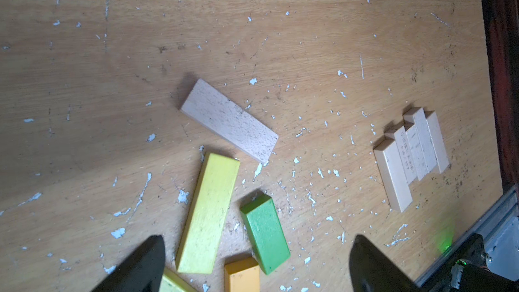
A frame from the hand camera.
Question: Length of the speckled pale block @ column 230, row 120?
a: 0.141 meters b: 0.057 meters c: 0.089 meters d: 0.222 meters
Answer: c

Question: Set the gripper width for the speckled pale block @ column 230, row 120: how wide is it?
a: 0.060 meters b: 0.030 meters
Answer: b

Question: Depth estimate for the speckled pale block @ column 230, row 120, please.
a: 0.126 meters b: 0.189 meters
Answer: b

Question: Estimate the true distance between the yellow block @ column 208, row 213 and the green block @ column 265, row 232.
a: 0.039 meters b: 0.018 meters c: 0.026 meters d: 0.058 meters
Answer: d

